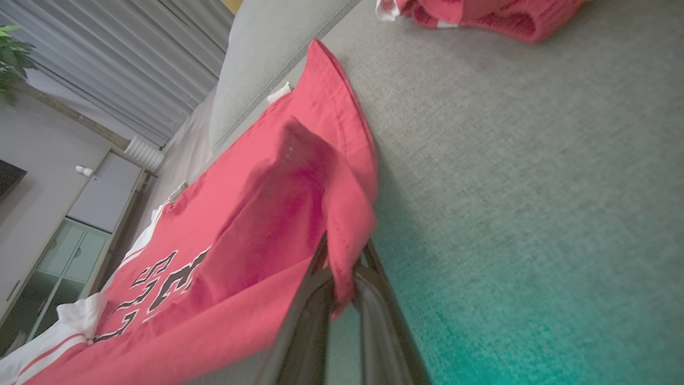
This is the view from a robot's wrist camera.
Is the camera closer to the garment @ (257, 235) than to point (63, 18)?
Yep.
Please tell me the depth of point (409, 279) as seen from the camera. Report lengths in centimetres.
About 11.5 centimetres.
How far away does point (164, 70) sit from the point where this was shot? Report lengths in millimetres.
About 3125 millimetres.
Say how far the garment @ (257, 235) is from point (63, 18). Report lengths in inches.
About 169.1 inches.
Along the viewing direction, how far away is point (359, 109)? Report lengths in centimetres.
About 17.2 centimetres.
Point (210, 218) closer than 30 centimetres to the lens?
Yep.
